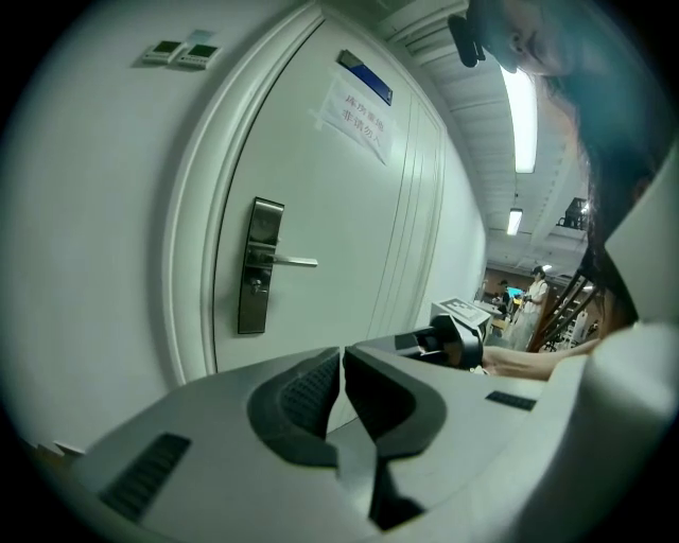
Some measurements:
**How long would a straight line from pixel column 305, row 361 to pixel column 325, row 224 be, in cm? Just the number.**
38.2

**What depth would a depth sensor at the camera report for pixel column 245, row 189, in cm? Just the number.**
28.7

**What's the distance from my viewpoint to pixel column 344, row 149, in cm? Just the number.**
39.4

